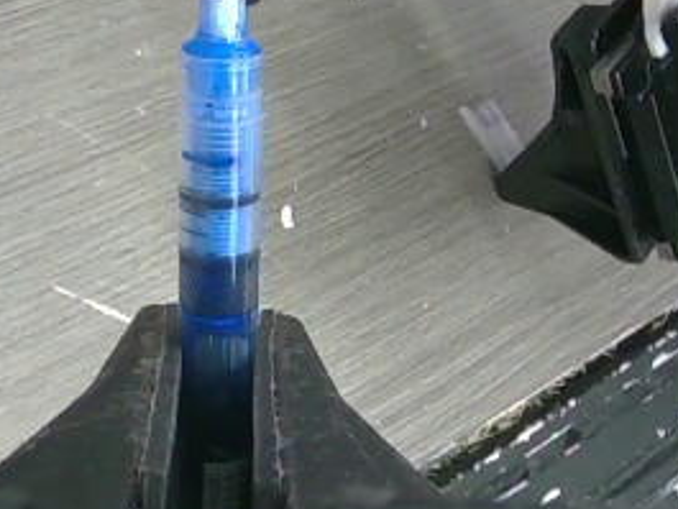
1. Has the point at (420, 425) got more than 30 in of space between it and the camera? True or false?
false
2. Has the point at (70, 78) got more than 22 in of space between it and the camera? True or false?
false
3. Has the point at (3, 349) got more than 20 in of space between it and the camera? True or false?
false
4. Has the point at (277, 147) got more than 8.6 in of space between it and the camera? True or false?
true
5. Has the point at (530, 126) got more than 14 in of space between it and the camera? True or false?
true
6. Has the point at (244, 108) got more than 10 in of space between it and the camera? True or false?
false
